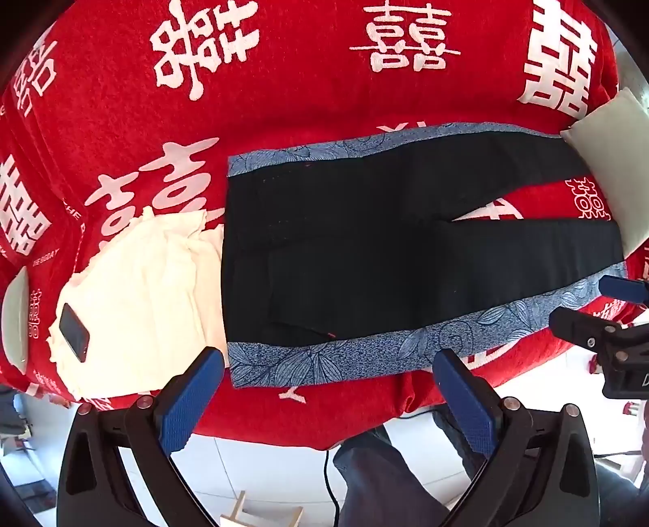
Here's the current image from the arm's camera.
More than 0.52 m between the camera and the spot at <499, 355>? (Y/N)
N.
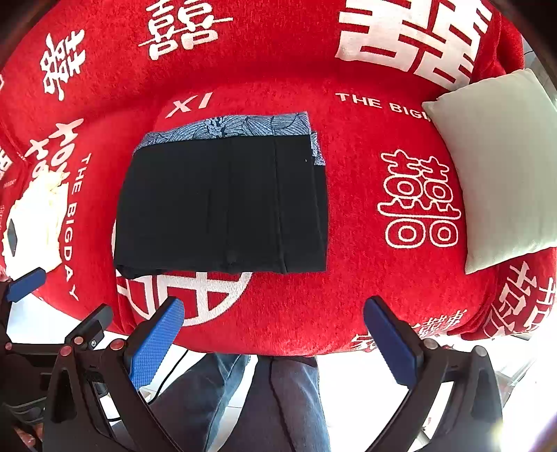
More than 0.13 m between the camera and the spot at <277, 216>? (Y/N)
Y.
